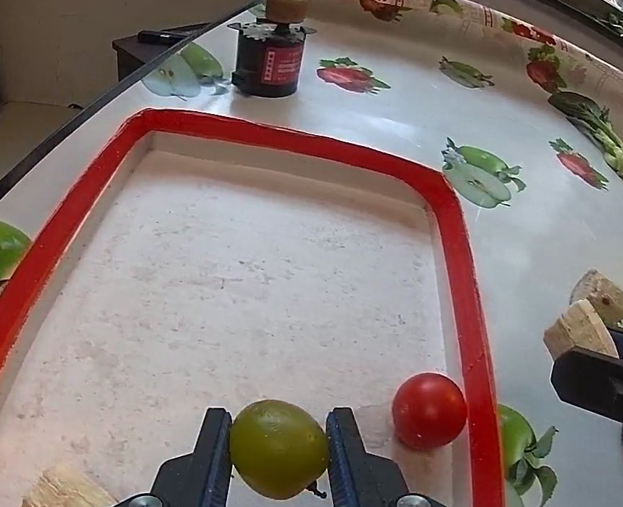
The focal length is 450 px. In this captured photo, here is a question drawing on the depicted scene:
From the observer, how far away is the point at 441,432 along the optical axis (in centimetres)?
16.3

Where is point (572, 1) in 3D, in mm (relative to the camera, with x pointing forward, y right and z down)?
(1092, 846, -834)

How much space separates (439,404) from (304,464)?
8.0 cm

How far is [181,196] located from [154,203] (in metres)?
0.02

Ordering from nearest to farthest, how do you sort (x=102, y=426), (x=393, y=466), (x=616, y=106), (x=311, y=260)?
(x=393, y=466), (x=102, y=426), (x=311, y=260), (x=616, y=106)

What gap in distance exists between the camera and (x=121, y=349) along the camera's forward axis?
0.18 meters

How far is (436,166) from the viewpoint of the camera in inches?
13.62

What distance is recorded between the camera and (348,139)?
13.66 inches

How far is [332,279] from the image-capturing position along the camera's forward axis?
23.3cm

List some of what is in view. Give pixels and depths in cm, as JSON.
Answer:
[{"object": "dark red-labelled canister", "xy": [267, 64], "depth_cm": 35.2}, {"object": "red fruit", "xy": [428, 409], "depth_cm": 16.3}, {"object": "red-rimmed tray", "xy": [460, 237], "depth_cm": 24.7}, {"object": "green fruit", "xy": [278, 449], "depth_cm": 10.3}, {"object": "beige corn-like chunk", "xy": [61, 500], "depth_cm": 10.6}]

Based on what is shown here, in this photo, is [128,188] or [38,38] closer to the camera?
[128,188]

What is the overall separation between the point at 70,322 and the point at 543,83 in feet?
2.25

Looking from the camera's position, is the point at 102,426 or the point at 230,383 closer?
the point at 102,426

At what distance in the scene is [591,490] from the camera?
0.17m

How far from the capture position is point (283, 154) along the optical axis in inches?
11.20

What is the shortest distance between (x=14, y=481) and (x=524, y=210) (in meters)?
0.37

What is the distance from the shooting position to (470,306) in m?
0.21

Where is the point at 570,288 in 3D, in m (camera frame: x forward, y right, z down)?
(0.280, 0.185, 0.019)
